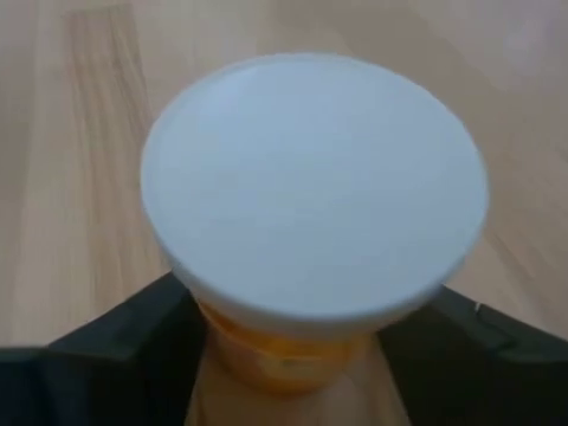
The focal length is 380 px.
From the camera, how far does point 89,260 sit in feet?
0.382

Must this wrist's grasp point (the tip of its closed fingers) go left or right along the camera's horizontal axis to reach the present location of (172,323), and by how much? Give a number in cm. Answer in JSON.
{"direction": "left", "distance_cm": 2.3}

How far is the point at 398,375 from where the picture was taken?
9.1 centimetres

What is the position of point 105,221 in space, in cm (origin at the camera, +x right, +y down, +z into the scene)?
(-6.0, 0.3, 12.5)

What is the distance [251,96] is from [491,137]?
0.407 feet

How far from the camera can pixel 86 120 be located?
0.500ft

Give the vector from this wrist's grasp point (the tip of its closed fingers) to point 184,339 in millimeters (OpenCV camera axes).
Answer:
(-23, 7, -34)

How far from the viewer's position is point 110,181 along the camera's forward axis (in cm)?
13.4

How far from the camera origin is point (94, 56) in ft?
0.583

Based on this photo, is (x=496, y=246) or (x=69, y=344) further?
(x=496, y=246)

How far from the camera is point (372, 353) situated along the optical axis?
10.3 cm

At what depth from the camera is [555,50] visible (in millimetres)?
188

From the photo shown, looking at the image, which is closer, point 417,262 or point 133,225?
point 417,262

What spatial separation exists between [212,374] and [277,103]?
0.072 metres

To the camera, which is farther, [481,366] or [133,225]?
[133,225]

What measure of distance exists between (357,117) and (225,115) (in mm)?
21

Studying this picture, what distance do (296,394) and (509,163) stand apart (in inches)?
4.41

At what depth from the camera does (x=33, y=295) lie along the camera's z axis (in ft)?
0.358

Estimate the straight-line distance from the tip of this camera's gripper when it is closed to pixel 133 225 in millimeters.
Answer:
56

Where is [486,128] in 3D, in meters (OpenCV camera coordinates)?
(0.079, -0.033, 0.155)

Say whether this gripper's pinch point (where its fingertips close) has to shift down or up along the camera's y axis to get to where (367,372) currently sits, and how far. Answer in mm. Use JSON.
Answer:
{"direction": "down", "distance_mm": 23}

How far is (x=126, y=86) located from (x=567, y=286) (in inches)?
6.99

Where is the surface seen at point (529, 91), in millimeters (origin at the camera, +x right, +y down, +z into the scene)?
(104, -51, 169)

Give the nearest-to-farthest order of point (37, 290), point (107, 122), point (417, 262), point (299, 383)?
point (417, 262) < point (299, 383) < point (37, 290) < point (107, 122)

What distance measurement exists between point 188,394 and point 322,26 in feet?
0.590

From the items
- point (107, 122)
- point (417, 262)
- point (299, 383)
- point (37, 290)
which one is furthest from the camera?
point (107, 122)

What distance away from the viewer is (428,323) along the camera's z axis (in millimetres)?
78
